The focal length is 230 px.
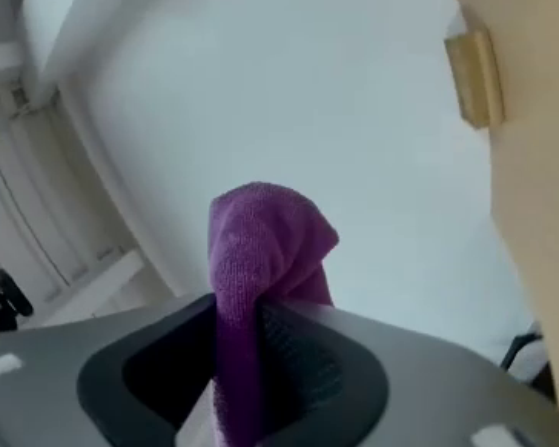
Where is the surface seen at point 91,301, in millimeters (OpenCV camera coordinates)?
(-1075, 513, 1105)

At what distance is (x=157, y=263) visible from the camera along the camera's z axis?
4.563 ft

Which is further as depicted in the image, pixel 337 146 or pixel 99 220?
pixel 99 220

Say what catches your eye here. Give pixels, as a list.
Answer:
- cloth (258, 289)

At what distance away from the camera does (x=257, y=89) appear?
2.207ft

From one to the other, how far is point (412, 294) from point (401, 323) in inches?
8.90

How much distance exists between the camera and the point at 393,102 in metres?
0.578

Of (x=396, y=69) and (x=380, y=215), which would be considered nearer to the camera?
(x=396, y=69)

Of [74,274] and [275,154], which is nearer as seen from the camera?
[275,154]

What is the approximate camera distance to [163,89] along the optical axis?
0.767 m

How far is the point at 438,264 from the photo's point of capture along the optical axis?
833 millimetres

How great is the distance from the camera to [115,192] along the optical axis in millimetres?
1159

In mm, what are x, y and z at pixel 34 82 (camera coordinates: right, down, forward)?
(-1355, -736, 705)

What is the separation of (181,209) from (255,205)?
3.742ft

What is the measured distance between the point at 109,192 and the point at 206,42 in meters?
1.017

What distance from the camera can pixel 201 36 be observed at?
0.601 m

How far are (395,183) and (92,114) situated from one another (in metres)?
1.542

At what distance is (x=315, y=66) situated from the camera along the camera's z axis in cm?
58.1
